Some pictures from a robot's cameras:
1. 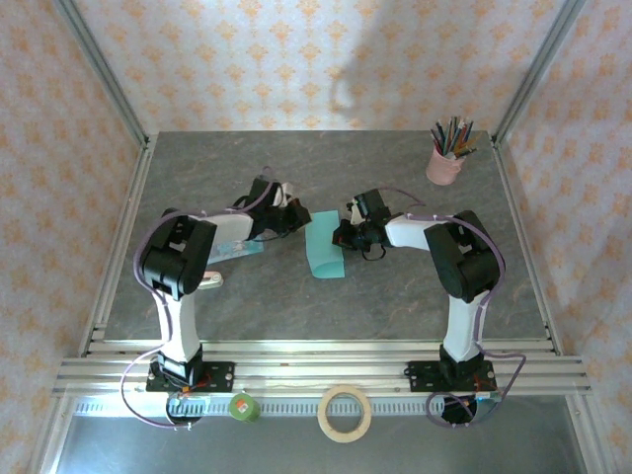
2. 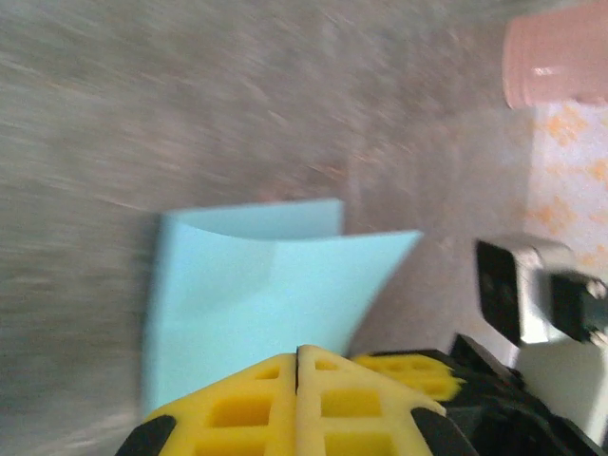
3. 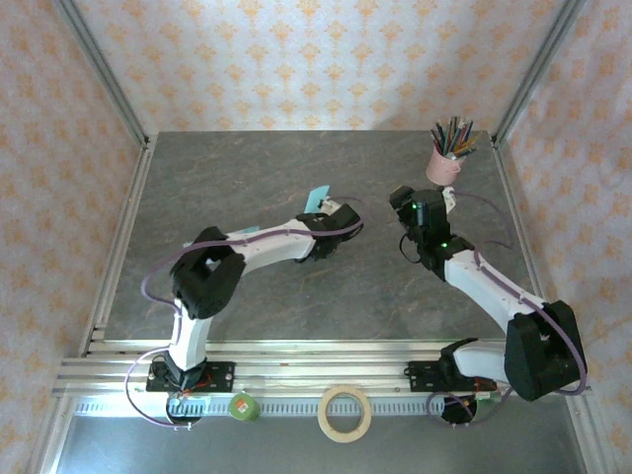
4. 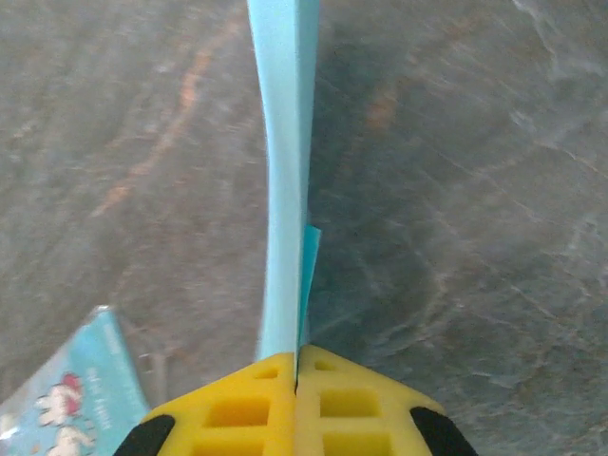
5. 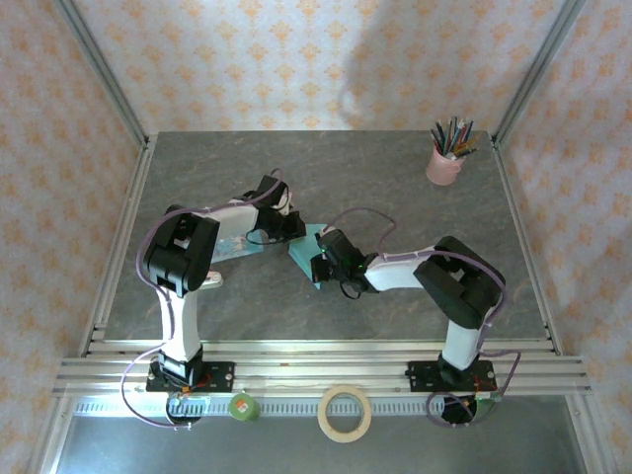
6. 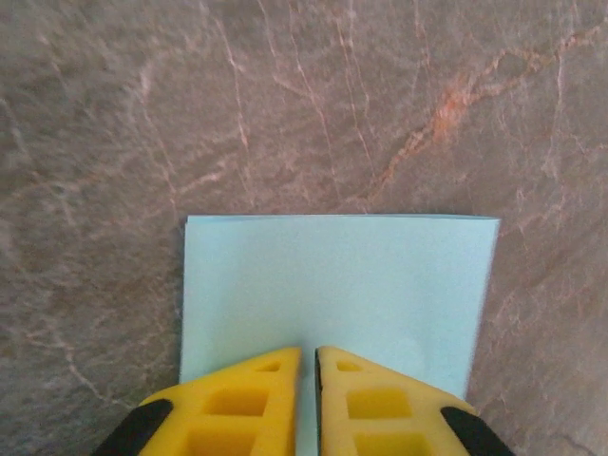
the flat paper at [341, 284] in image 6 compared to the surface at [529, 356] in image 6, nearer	the flat paper at [341, 284] in image 6
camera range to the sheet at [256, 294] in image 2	134 mm
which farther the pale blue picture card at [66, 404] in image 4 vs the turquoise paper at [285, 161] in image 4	the pale blue picture card
